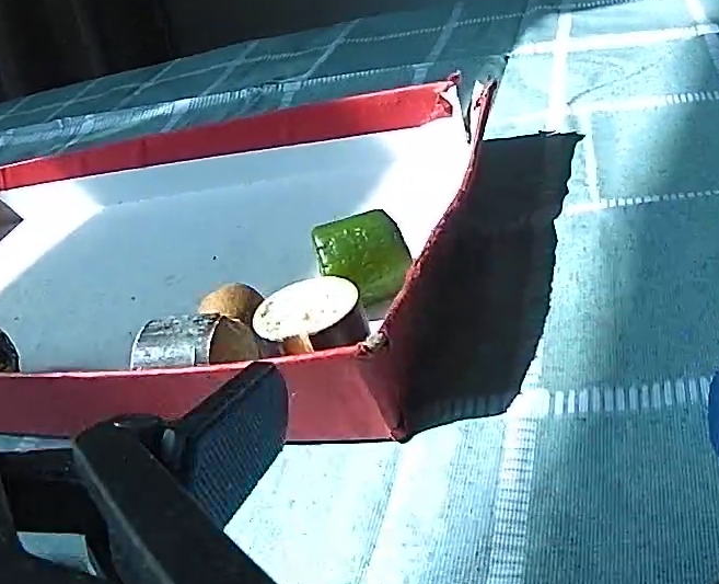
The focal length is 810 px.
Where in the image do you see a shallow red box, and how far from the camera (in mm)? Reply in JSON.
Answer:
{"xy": [93, 398], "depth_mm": 258}

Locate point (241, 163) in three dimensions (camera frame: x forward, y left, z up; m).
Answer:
(0.419, 0.062, 0.065)

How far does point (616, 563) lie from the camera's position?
0.587ft

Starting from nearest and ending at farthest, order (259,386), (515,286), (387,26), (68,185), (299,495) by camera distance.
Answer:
1. (259,386)
2. (299,495)
3. (515,286)
4. (68,185)
5. (387,26)

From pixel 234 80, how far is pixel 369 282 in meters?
0.389

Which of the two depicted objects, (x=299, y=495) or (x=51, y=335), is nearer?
(x=299, y=495)

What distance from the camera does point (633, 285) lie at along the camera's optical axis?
0.866 ft

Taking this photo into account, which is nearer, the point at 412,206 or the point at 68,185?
the point at 412,206

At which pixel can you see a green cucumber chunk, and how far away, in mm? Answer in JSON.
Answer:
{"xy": [358, 255], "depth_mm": 286}

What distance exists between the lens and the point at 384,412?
0.235 m

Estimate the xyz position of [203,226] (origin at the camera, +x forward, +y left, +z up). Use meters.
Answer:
(0.396, 0.077, 0.031)

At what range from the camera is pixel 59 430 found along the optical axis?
0.279 meters

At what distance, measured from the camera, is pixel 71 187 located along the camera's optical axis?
0.459 metres

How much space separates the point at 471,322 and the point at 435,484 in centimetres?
7.3

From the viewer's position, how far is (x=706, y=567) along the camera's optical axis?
169 mm

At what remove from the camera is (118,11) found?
1.410 m

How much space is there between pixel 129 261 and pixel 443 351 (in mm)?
188

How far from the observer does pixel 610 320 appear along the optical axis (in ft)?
0.833

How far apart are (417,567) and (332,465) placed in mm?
52
